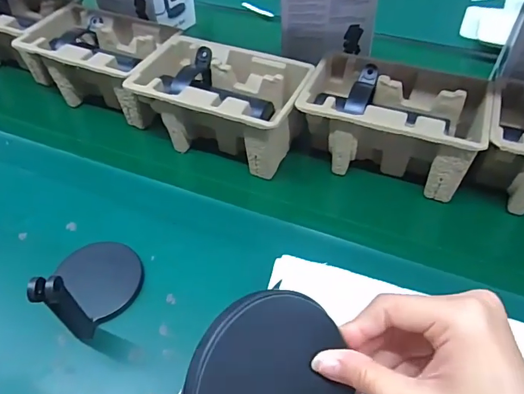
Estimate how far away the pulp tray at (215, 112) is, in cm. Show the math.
Edges: (123, 84), (302, 124)
True size ≈ 26.4 cm
Size in pixels = sqrt((302 - 123)^2 + (124 - 84)^2) = 183 px
Focal length ≈ 430 px
Depth = focal length * true size / size in pixels = 430 * 26.4 / 183 = 62.0 cm
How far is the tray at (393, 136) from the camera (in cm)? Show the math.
Edges: (294, 105), (488, 142)
True size ≈ 26.7 cm
Size in pixels = sqrt((488 - 294)^2 + (142 - 105)^2) = 197 px
Depth = focal length * true size / size in pixels = 430 * 26.7 / 197 = 58.3 cm
